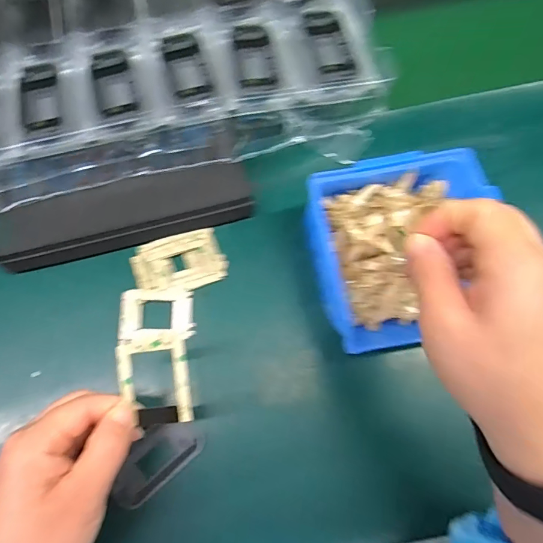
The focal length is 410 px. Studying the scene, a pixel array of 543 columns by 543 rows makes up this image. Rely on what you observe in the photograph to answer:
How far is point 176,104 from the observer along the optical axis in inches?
13.05

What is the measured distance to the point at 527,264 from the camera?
20.2 centimetres

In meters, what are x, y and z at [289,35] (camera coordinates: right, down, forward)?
(0.010, -0.205, 0.369)

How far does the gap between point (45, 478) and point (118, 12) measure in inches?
14.93

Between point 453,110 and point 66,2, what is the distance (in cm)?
36.9

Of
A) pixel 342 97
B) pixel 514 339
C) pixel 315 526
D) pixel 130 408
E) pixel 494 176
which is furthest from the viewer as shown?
pixel 494 176

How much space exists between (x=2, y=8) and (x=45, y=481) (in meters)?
0.410

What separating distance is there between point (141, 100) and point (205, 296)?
17.1cm

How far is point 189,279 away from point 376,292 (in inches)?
5.86

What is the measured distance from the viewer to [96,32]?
13.53 inches

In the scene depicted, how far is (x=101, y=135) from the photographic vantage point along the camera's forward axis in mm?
315

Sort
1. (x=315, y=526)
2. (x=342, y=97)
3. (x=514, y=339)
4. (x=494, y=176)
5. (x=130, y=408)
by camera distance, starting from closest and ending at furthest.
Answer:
(x=514, y=339), (x=130, y=408), (x=315, y=526), (x=342, y=97), (x=494, y=176)

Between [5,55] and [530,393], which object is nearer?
[530,393]

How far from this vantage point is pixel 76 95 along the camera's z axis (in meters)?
0.320

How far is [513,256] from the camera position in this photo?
8.00 inches

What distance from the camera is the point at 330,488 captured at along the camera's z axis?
32.9 cm

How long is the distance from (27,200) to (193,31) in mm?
205

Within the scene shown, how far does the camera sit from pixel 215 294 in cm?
34.3

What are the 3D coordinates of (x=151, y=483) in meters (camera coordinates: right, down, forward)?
(-0.092, 0.159, 0.291)

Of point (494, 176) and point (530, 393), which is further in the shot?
point (494, 176)

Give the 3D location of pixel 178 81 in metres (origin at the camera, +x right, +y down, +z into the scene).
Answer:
(-0.081, -0.157, 0.335)

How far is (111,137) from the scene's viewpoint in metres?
0.319

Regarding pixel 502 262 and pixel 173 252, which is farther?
pixel 173 252
